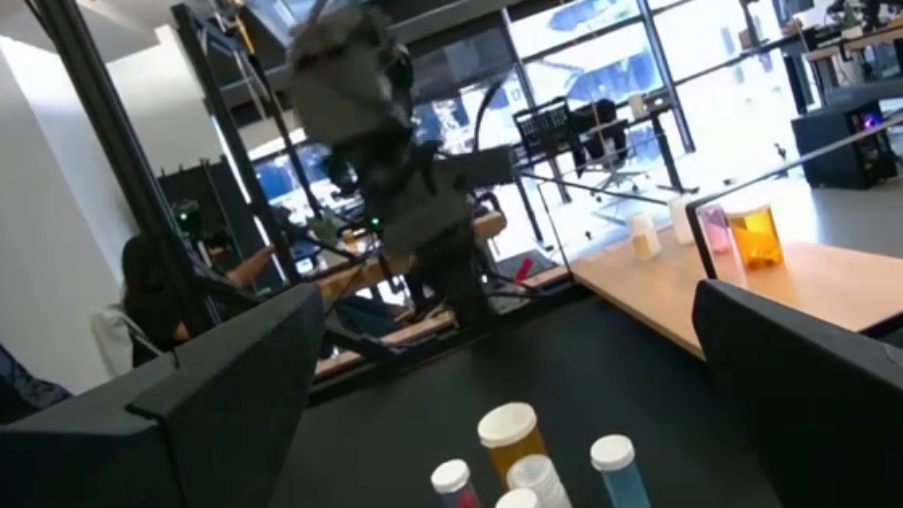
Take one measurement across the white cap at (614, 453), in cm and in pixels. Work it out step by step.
True size ≈ 2.6 cm
Edge pixels: (590, 453), (634, 453)
Apparent size = 634 − 590 = 44 px
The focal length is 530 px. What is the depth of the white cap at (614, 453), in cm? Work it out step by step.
Distance from the camera = focal length × true size ÷ apparent size = 530 × 2.6 ÷ 44 = 31.3 cm
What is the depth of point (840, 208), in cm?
252.6
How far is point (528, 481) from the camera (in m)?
0.329
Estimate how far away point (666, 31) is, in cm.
379.0
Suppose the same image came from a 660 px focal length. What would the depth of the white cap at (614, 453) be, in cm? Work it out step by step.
Distance from the camera = focal length × true size ÷ apparent size = 660 × 2.6 ÷ 44 = 39.0 cm
